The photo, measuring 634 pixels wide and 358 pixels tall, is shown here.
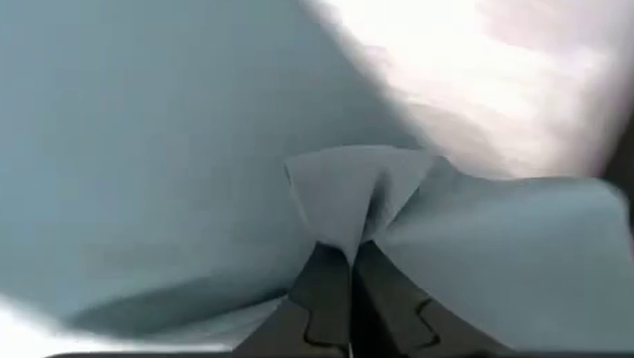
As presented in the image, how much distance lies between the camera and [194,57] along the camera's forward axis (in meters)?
0.14

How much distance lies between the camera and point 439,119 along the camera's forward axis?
0.17 metres

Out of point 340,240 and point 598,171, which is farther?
point 598,171

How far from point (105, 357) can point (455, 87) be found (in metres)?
0.15

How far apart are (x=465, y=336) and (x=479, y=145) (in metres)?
0.12

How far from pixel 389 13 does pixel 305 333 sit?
120mm

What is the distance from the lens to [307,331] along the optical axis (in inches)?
2.43

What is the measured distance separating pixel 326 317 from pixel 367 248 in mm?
33

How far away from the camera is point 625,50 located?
165mm

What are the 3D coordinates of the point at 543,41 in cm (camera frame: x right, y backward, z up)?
(8.0, -16.0, 4.8)

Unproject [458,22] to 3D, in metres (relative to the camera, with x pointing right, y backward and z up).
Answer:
(0.048, -0.154, 0.053)

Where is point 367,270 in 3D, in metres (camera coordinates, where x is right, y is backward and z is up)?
(0.010, -0.085, -0.018)

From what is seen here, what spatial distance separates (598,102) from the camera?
0.17m

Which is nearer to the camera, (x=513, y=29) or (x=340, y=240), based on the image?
(x=340, y=240)

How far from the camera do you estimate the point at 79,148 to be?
5.62 inches

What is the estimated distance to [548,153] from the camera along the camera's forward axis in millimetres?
177

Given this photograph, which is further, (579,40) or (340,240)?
(579,40)

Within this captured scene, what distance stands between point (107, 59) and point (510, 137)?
0.15m

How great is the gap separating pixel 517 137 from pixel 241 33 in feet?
0.36

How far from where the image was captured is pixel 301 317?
0.216 feet

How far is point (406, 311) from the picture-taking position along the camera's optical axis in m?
0.07
